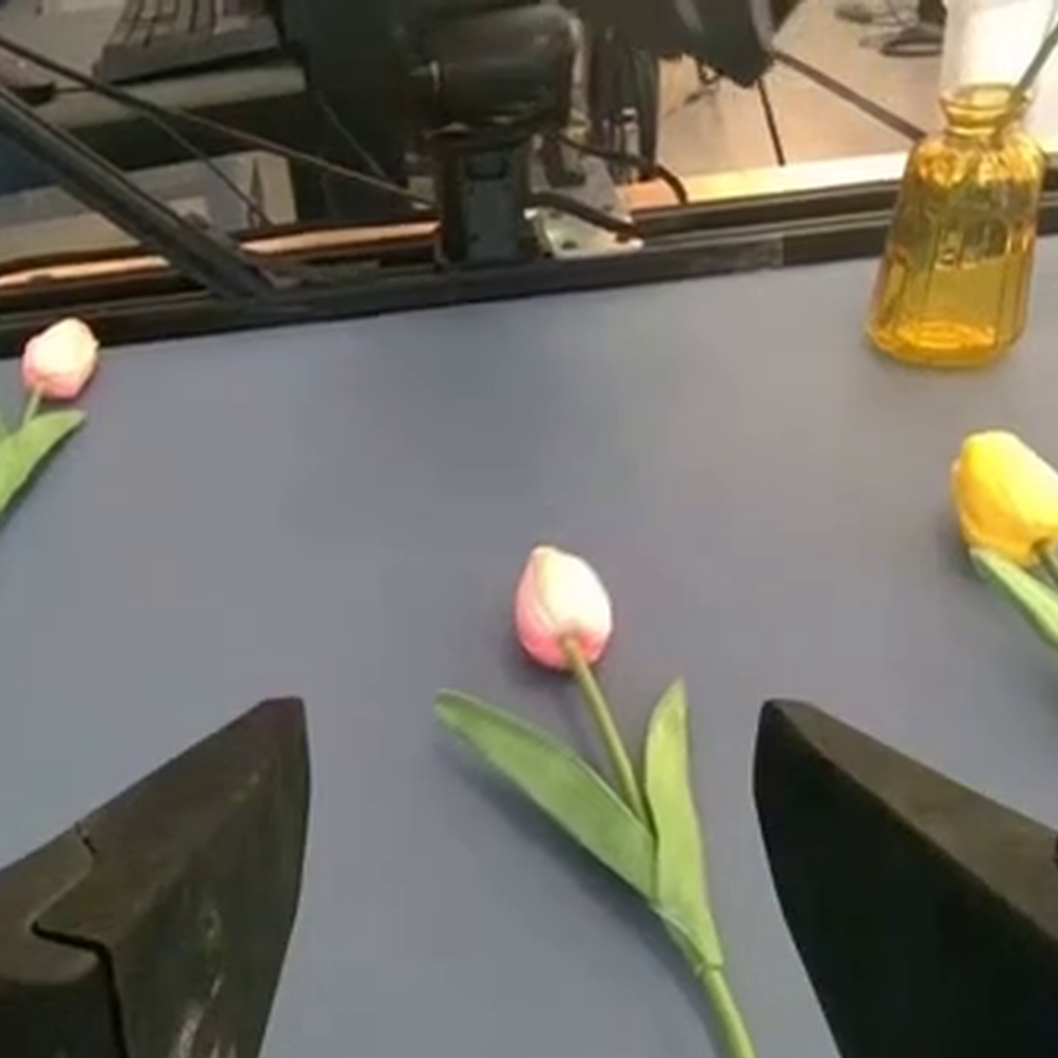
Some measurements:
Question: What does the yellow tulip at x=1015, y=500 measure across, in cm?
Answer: Somewhere near 4.2 centimeters.

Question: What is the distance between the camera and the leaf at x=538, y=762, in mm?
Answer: Depth: 283 millimeters.

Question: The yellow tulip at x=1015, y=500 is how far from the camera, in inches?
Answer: About 13.2 inches from the camera.

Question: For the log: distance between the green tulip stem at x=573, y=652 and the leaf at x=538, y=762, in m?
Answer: My estimate is 0.046 meters.

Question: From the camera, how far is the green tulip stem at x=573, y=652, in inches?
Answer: Its depth is about 12.5 inches.

